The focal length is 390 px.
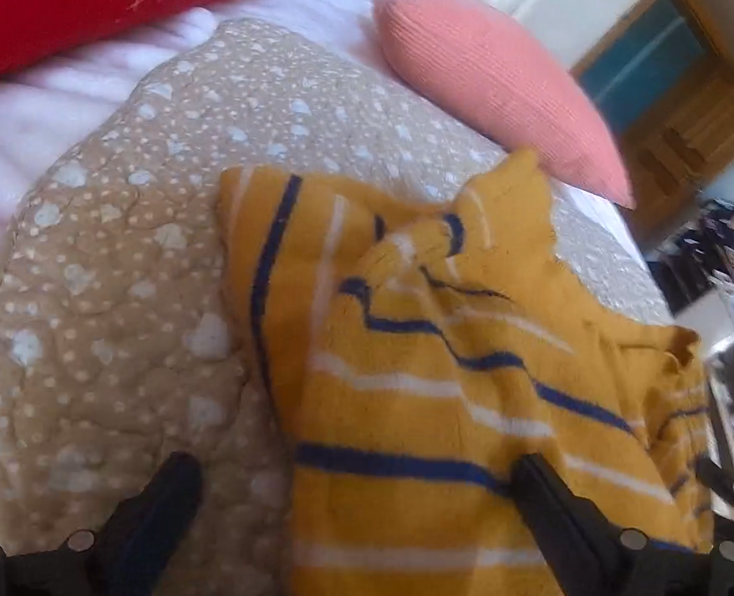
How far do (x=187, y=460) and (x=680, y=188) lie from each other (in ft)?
9.894

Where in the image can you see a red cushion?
(44, 0)

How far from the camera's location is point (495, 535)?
9.0 centimetres

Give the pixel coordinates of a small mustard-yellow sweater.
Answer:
(427,415)

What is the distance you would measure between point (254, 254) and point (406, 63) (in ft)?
1.215

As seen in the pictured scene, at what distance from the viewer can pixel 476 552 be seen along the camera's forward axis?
0.274 ft

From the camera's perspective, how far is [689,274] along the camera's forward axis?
5.564 ft

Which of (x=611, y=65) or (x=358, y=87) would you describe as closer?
(x=358, y=87)

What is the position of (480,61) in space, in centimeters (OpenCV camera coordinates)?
(12.6, -26.8, 36.8)

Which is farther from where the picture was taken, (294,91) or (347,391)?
(294,91)

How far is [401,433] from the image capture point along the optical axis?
98mm

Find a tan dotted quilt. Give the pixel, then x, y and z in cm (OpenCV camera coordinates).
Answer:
(108, 313), at (-8.6, 0.3, 11.0)

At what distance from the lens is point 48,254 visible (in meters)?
0.105

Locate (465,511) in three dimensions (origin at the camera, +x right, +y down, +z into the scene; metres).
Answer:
(0.027, 0.056, 0.090)

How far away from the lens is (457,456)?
0.322ft

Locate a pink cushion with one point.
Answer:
[498, 83]

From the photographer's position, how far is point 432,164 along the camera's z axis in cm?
30.4

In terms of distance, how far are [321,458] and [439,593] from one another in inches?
1.83

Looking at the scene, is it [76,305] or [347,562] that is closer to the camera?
[347,562]

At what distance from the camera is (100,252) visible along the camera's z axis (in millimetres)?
119

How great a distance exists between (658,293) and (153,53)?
33.00 inches
